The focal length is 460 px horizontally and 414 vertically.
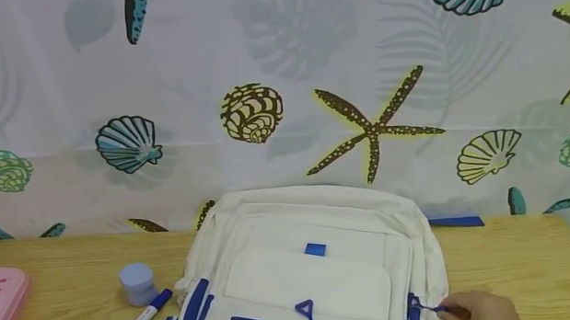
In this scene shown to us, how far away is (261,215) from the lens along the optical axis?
0.669 metres

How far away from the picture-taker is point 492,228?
0.789 metres

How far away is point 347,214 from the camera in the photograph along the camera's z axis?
664 mm

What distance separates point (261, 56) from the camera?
1.877ft

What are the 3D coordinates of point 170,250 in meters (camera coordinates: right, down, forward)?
(-0.180, 0.158, 0.706)

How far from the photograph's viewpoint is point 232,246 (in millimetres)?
624

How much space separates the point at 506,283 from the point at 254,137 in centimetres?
44.0

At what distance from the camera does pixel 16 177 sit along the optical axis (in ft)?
2.070

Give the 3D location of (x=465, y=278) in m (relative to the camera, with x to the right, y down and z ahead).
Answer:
(0.272, 0.198, 0.683)

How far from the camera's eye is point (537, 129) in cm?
70.0

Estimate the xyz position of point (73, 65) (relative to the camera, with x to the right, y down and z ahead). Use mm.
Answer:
(-244, -119, 548)

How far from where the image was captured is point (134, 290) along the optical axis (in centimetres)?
58.6

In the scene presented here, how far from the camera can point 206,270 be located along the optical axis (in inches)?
23.28
